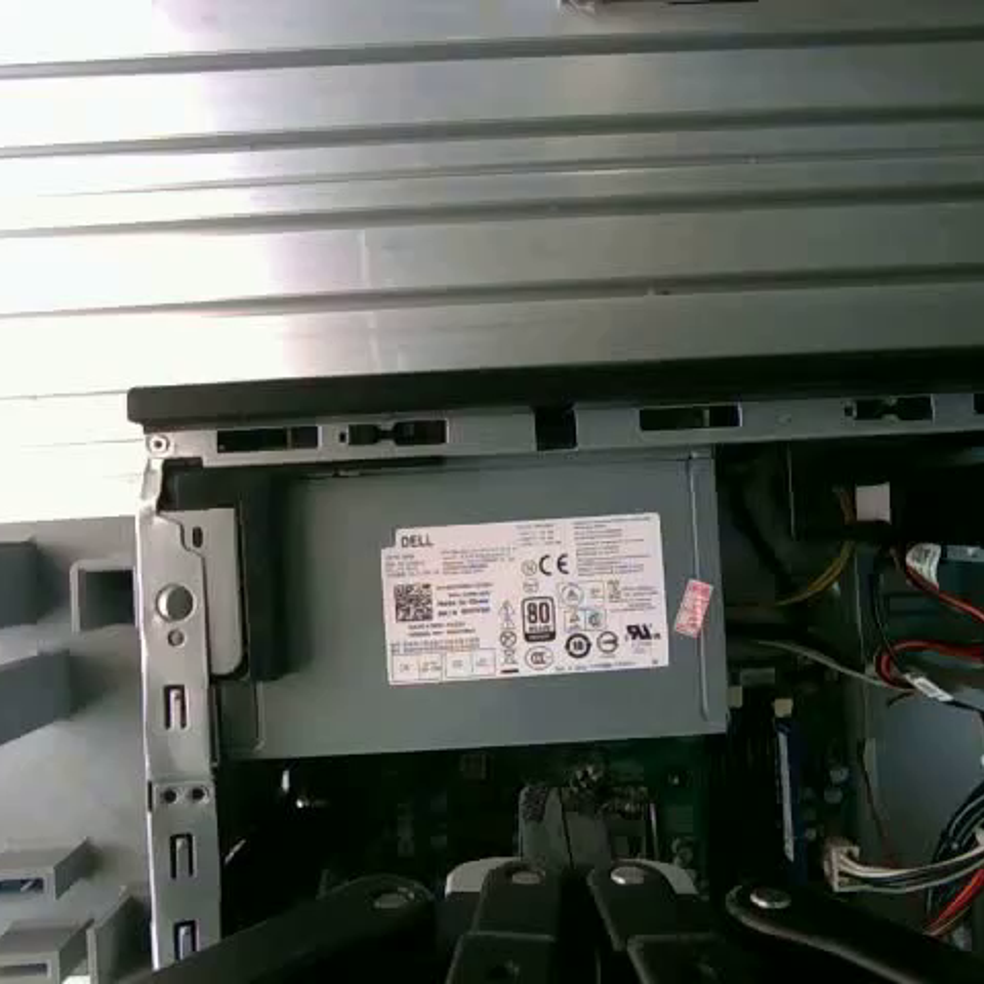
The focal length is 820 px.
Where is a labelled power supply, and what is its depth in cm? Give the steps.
Pixel: (472, 595)
Edges: (460, 462), (475, 745)
Apparent size = √((475 - 460)² + (745 - 462)²) = 283 px
True size ≈ 7.8 cm
Distance from the camera = focal length · true size / apparent size = 820 · 7.8 / 283 = 22.6 cm
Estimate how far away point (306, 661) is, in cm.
22.1
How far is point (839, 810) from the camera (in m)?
0.359
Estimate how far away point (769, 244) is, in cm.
38.7
